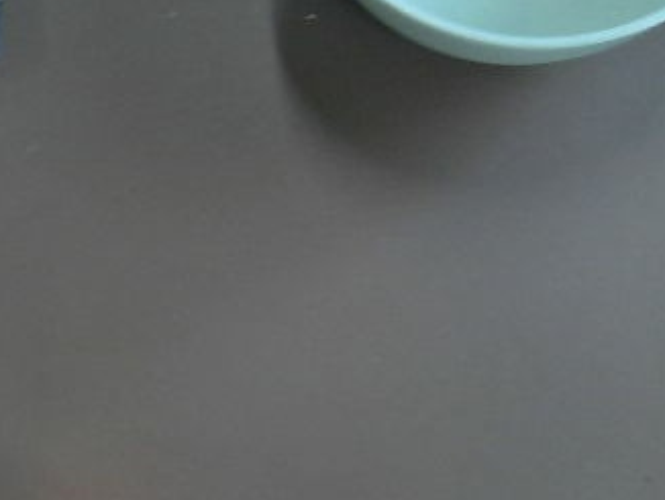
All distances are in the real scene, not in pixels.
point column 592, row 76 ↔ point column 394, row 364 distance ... 11.2 cm
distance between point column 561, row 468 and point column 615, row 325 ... 4.7 cm
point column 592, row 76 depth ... 31.6 cm
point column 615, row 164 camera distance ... 31.1 cm
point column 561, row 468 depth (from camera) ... 29.4 cm
